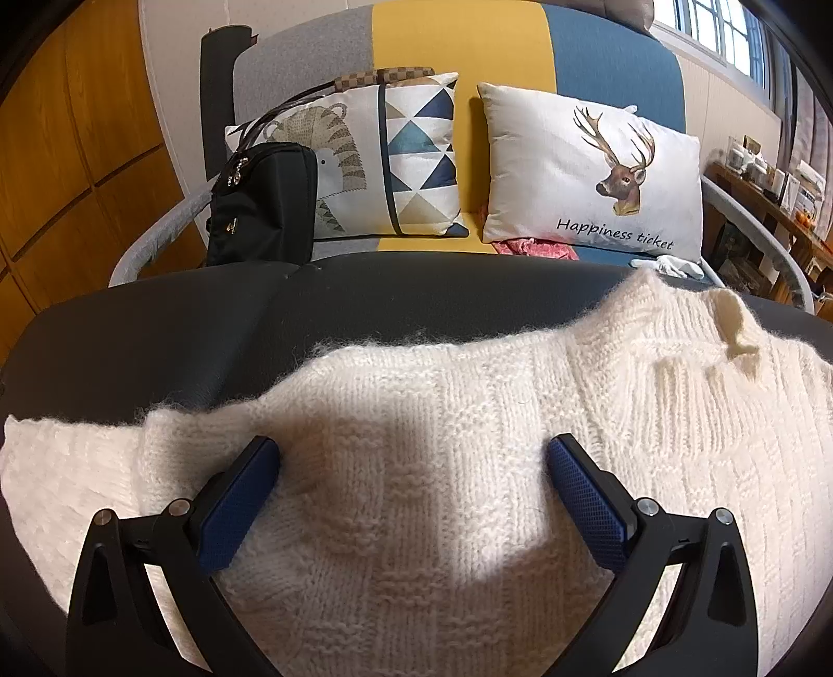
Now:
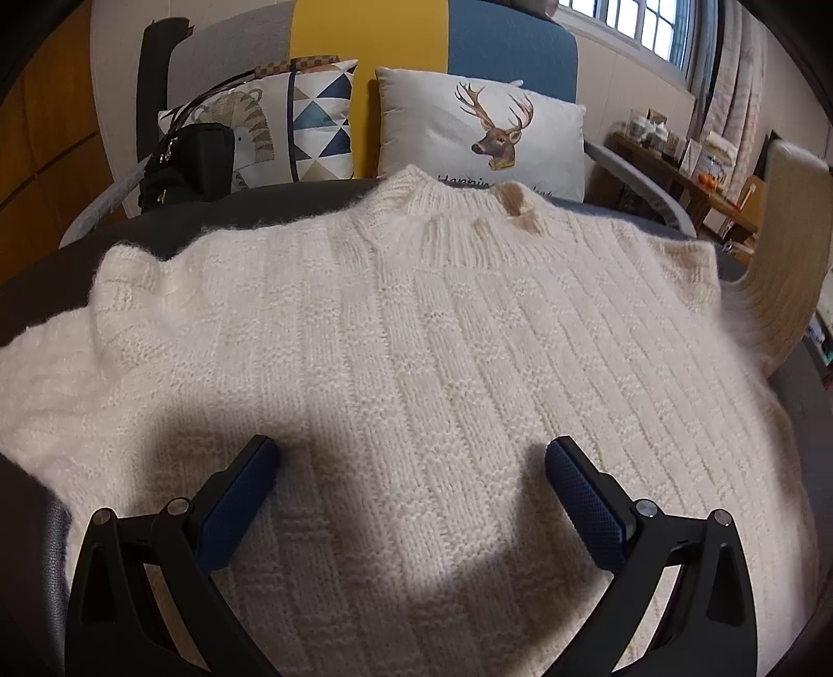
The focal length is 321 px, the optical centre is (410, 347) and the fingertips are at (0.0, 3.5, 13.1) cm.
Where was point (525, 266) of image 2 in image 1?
[748, 444]
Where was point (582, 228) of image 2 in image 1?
[780, 362]
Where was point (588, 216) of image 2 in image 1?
[783, 340]
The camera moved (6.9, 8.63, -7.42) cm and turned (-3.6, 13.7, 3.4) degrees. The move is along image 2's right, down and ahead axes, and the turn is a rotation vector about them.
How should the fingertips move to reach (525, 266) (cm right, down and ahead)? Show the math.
Same point in image 1: (748, 444)
Lens distortion: too large to triangulate
Estimated depth ≈ 18.7 cm
Right of the camera ≈ 7.2 cm
Down from the camera ≈ -5.1 cm
Offset = (right, down, depth) − fingertips = (7.2, -5.1, 18.7) − (0.0, 3.5, 13.1) = (7.2, -8.6, 5.6) cm
Between the fingers? no
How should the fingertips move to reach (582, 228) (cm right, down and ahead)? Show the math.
Same point in image 1: (780, 362)
Lens distortion: too large to triangulate
Estimated depth ≈ 22.4 cm
Right of the camera ≈ 14.2 cm
Down from the camera ≈ -9.8 cm
Offset = (right, down, depth) − fingertips = (14.2, -9.8, 22.4) − (0.0, 3.5, 13.1) = (14.2, -13.3, 9.3) cm
Between the fingers? no
